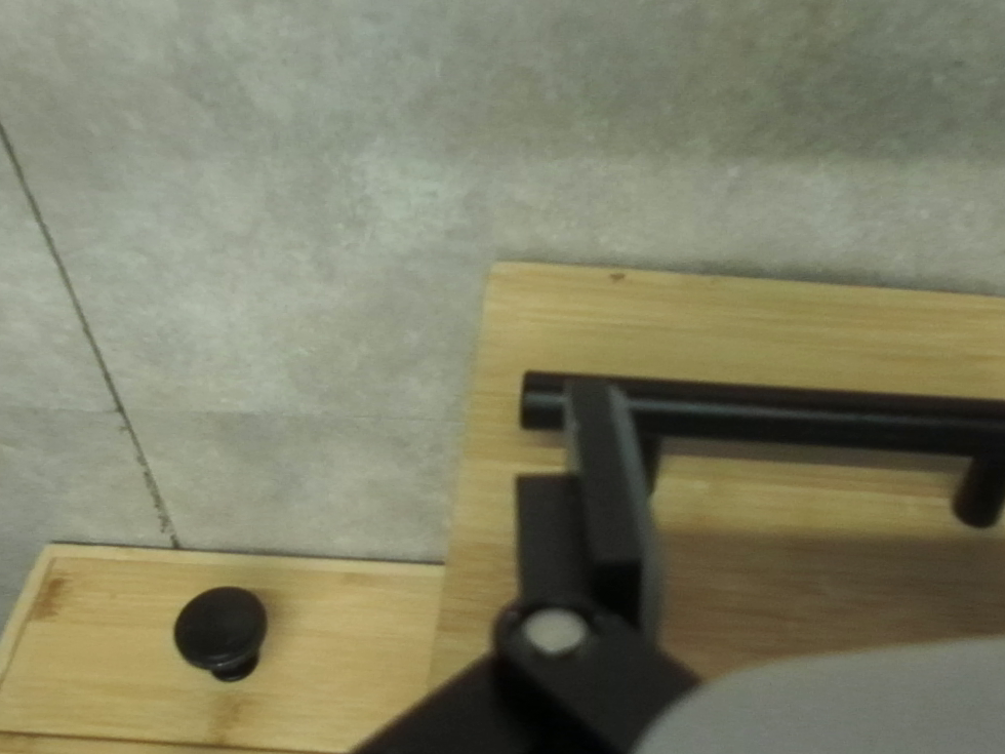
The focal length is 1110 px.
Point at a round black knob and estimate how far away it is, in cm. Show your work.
Pixel: (220, 623)
Endpoints: (178, 618), (261, 643)
Apparent size = sqrt((261 - 178)^2 + (643 - 618)^2) = 87 px
Physical size: about 3.1 cm
Distance = focal length * physical size / apparent size = 1110 * 3.1 / 87 = 39.6 cm
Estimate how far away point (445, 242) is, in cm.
30.7
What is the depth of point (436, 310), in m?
0.33
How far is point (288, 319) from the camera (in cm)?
33.6
